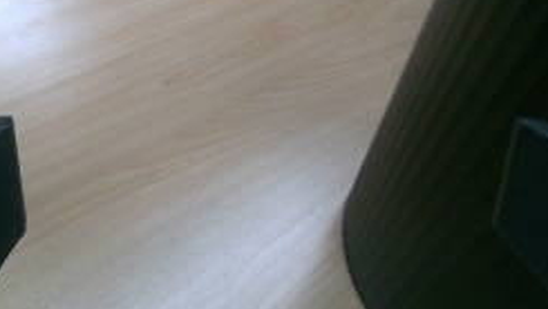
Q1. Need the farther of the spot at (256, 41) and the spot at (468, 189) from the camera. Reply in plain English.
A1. Of the spot at (256, 41) and the spot at (468, 189), the one farther from the camera is the spot at (256, 41).

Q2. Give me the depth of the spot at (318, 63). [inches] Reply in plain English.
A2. The picture puts the spot at (318, 63) at a depth of 17.5 inches.

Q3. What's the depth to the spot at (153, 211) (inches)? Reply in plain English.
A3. The camera depth at the spot at (153, 211) is 12.6 inches.

